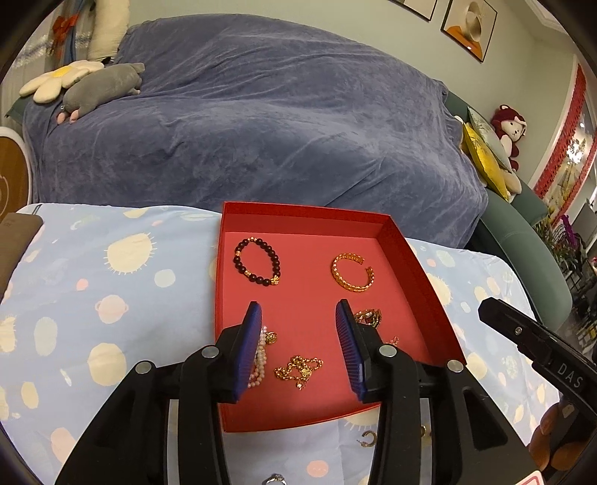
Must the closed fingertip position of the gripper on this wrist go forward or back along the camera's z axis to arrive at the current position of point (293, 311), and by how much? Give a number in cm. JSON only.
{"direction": "forward", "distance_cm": 11.3}

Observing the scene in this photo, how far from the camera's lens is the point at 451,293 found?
33.1 cm

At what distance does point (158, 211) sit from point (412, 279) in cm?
36.4

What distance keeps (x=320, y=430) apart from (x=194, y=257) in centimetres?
23.0

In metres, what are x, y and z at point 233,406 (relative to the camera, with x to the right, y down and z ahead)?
(-0.057, 0.133, 0.160)

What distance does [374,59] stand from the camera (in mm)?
925

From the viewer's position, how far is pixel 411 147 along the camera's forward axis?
0.874m

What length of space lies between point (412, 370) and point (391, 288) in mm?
246

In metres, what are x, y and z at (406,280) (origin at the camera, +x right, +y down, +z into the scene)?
(0.146, 0.041, 0.291)

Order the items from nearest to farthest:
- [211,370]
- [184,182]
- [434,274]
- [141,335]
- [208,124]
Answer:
1. [211,370]
2. [141,335]
3. [434,274]
4. [208,124]
5. [184,182]

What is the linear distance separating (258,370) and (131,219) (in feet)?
0.850

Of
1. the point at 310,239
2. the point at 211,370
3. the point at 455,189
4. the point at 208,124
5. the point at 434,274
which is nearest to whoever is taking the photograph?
the point at 211,370

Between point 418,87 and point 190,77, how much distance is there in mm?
1282

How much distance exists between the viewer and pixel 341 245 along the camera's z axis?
332mm

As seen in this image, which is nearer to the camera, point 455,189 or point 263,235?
point 263,235

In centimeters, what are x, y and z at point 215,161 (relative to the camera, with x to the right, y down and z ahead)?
(-25.9, -27.5, 64.2)

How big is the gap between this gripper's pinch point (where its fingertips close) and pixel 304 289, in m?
0.137

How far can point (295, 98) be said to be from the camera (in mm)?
853

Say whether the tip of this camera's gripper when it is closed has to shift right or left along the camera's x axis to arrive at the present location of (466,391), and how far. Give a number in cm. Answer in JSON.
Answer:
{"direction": "right", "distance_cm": 5.7}

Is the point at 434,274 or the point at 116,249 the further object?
the point at 434,274

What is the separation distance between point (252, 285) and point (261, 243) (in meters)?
0.062

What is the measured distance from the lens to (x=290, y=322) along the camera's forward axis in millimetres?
233

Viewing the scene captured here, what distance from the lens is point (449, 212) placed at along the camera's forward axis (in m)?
0.875

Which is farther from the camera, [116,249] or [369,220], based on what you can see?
[369,220]

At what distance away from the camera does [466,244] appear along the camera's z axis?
1003 millimetres

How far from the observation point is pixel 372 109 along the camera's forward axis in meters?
0.955

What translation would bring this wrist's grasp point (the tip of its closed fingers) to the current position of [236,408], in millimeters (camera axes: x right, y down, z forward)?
(-54, 100, 28)
